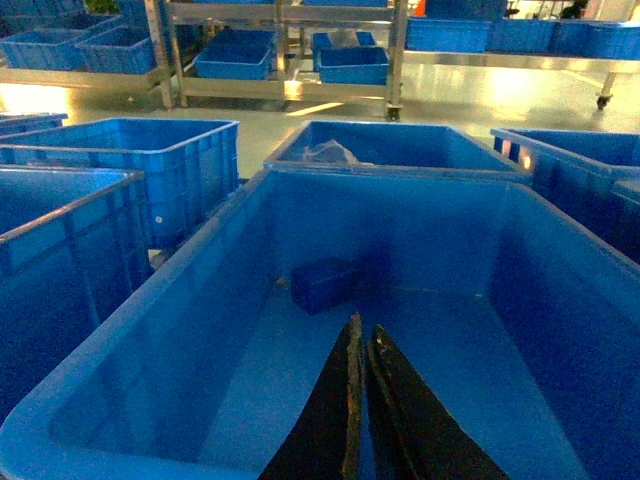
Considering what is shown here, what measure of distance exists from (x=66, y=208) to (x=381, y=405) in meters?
0.382

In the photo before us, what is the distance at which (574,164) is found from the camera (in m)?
0.576

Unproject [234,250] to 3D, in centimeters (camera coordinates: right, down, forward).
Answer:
(-8.6, 0.1, 36.8)

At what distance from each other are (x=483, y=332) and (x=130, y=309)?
0.387 meters

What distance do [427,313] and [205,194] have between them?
489mm

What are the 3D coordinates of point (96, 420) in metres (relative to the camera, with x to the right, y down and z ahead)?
(-0.103, 0.076, 0.178)

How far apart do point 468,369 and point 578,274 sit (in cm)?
14.8

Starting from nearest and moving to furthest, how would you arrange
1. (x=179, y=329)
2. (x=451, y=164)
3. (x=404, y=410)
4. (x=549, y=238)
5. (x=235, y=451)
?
(x=404, y=410) < (x=179, y=329) < (x=235, y=451) < (x=549, y=238) < (x=451, y=164)

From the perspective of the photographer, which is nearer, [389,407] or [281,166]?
[389,407]

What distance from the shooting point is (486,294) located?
1.737 feet

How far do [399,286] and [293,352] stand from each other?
7.40 inches

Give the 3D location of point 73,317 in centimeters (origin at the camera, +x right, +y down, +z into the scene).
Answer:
(-23.8, 6.3, 37.4)

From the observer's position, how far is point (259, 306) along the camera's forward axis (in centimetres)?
47.9

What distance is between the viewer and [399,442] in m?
0.066

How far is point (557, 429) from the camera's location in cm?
34.9

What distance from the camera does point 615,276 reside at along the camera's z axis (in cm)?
28.9

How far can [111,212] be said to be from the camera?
0.427m

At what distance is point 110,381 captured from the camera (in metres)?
0.188

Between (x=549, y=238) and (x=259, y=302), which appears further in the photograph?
(x=259, y=302)

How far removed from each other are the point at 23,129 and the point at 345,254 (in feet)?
2.638

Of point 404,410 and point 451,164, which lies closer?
point 404,410

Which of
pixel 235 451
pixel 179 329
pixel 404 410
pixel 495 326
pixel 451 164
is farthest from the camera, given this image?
pixel 451 164

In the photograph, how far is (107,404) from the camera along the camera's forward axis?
186mm
